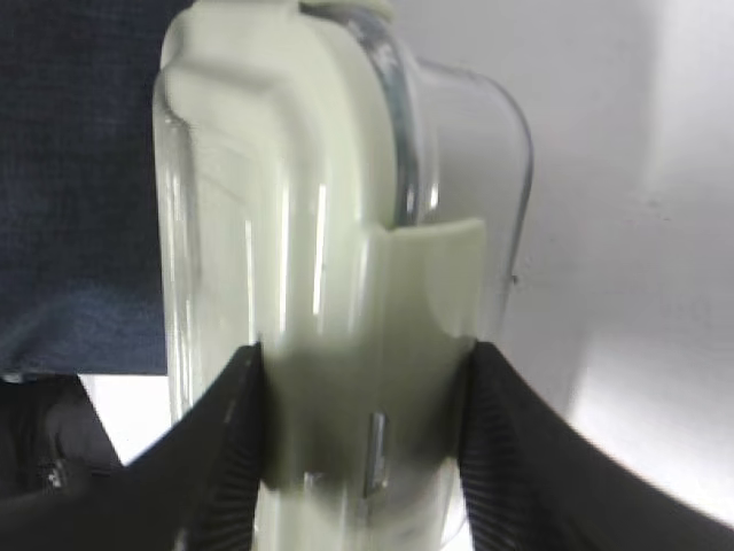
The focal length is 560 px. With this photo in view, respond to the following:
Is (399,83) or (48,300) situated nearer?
(399,83)

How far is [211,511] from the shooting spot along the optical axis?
0.218 ft

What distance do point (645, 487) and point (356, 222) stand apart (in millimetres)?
52

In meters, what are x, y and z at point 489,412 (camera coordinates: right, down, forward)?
(0.019, 0.025, 0.089)

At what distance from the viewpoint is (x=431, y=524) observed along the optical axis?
0.11 meters

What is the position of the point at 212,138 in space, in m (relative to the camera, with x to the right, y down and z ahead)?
(-0.034, -0.025, 0.121)

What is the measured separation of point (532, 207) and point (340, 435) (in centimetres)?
7.1

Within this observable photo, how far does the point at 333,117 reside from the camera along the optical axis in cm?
8.8

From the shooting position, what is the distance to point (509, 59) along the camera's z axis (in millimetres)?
136

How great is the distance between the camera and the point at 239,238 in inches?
4.59

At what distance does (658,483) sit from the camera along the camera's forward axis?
118mm

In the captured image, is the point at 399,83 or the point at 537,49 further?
the point at 537,49

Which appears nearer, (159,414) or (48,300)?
(48,300)

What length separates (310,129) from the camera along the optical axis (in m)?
0.09

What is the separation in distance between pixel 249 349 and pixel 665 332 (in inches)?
3.25

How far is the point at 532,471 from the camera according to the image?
7.2 centimetres

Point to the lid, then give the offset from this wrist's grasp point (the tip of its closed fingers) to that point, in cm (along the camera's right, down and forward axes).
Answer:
(299,230), offset (-1.0, -2.9, -2.8)
